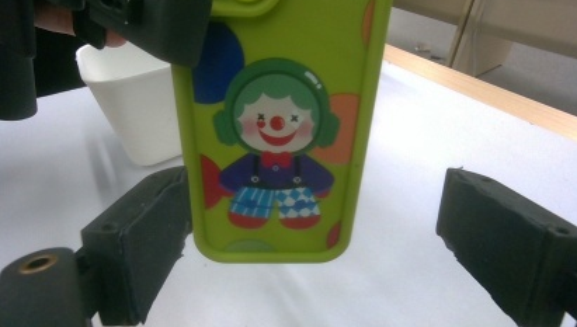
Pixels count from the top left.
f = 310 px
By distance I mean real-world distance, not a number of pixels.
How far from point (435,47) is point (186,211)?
approximately 98.1 inches
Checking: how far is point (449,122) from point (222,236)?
approximately 11.8 inches
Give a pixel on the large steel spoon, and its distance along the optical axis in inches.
no large steel spoon visible
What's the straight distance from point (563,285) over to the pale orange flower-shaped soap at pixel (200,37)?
no pale orange flower-shaped soap in this image
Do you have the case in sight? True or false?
true
